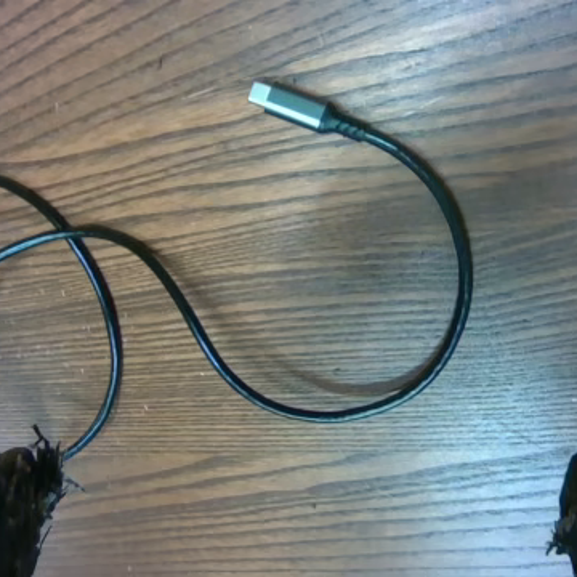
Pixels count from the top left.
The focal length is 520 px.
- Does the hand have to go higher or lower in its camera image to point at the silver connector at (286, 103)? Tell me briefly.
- Looks like up.
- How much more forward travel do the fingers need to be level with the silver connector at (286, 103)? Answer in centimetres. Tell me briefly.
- Looks like 12.0 centimetres.
